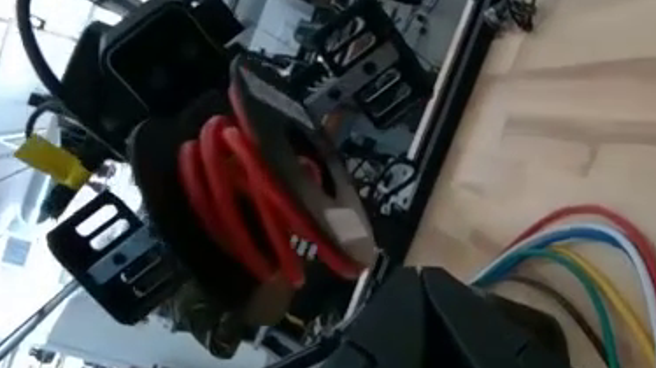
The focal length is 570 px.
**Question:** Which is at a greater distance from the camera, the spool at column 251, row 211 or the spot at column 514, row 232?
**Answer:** spot at column 514, row 232

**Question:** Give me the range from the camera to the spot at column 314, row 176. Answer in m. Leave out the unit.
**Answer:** 0.148

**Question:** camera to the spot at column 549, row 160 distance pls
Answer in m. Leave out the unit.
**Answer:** 0.440

